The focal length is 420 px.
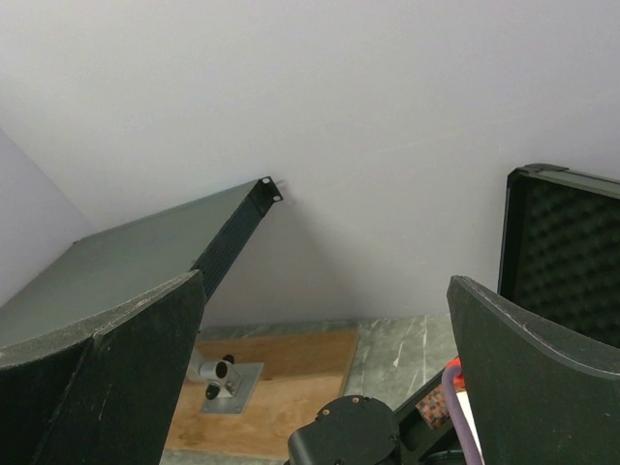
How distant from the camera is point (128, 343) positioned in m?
0.10

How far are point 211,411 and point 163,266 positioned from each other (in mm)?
344

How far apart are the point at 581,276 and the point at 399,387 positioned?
0.29m

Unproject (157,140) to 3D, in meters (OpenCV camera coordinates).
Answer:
(-0.234, -0.142, 0.666)

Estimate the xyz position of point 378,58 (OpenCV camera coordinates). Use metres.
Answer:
(0.077, -0.195, 0.464)

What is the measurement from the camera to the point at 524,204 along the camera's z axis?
0.47 m

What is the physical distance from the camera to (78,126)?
2.329ft

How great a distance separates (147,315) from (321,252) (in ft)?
1.91

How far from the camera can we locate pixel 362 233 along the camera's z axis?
24.87 inches

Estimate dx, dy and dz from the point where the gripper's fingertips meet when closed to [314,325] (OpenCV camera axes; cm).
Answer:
(0.4, 15.8, 65.2)

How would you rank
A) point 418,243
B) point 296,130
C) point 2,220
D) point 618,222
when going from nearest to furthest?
point 618,222, point 296,130, point 418,243, point 2,220

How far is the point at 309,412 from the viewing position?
632 millimetres

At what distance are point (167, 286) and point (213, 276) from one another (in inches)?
15.15

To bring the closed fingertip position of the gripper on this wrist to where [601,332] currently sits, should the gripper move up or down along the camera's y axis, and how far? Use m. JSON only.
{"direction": "down", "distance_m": 0.088}

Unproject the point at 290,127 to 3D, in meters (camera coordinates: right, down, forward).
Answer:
(-0.025, -0.139, 0.561)

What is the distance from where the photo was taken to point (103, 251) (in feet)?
2.31

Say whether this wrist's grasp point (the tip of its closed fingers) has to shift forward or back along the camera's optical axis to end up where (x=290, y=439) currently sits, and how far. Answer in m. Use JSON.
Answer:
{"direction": "forward", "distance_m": 0.121}

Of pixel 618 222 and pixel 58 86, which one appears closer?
pixel 618 222

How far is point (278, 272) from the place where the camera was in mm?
760

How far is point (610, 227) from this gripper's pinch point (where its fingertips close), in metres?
0.37

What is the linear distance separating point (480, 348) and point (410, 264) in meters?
0.53

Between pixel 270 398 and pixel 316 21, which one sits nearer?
pixel 316 21

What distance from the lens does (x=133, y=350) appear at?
0.10 meters

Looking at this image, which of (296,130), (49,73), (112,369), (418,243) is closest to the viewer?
(112,369)

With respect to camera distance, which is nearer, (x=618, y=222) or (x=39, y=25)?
(x=618, y=222)

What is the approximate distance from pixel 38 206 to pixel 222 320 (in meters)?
0.41

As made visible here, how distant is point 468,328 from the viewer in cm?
12.3
